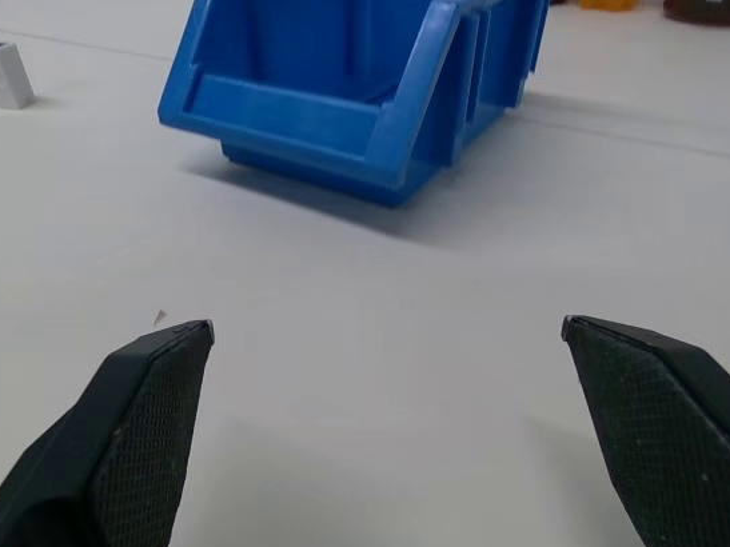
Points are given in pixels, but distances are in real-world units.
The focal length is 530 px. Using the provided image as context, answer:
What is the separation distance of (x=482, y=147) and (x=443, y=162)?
0.059m

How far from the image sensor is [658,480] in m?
0.074

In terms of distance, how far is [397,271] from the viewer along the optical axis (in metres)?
0.193

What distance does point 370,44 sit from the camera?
330 mm

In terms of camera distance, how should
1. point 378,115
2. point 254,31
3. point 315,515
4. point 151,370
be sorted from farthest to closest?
point 254,31 > point 378,115 > point 315,515 > point 151,370

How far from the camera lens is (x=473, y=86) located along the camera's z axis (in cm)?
21.9

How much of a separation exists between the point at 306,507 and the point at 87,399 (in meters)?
0.058

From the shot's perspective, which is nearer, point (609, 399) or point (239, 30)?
point (609, 399)

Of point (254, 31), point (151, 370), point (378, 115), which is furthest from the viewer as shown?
point (254, 31)

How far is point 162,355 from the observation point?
0.256ft

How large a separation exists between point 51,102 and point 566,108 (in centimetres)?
31.5

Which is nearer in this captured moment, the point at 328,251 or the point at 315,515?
the point at 315,515

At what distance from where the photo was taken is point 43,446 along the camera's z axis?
6.0 cm

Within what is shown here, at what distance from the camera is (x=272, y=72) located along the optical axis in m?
0.266

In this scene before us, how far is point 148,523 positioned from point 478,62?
0.203 metres

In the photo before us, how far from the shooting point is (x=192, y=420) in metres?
0.089

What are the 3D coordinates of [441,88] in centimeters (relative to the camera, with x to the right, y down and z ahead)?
(2.9, -7.1, 20.7)

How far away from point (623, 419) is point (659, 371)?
1.3 cm

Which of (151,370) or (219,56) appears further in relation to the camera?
(219,56)

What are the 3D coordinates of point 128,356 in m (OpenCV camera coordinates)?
(-0.035, 0.012, 0.075)

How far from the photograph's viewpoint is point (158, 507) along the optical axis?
0.231 feet

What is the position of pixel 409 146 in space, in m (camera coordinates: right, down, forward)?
(0.015, -0.044, 0.185)

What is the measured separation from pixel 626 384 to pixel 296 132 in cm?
15.2
